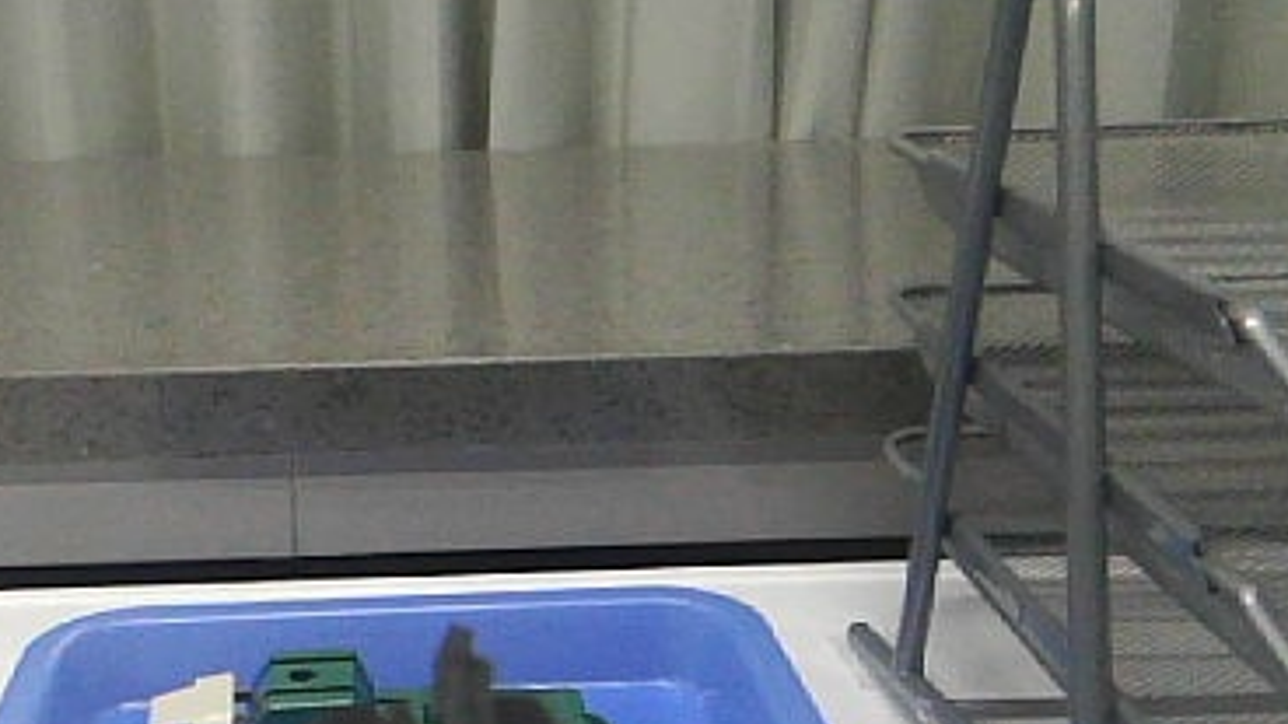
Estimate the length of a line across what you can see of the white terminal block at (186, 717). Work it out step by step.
True span ~ 2.8 cm
Opposite edges: (148, 717), (236, 717)
Span in pixels = 236 - 148 = 88 px
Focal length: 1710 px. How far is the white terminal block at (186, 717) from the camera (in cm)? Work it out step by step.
Distance = focal length * true span / span in pixels = 1710 * 2.8 / 88 = 54.4 cm
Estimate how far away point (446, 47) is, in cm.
128.1
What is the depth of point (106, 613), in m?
0.626
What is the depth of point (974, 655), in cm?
63.0
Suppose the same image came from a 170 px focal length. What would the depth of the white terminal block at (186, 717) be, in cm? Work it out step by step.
Distance = focal length * true span / span in pixels = 170 * 2.8 / 88 = 5.4 cm
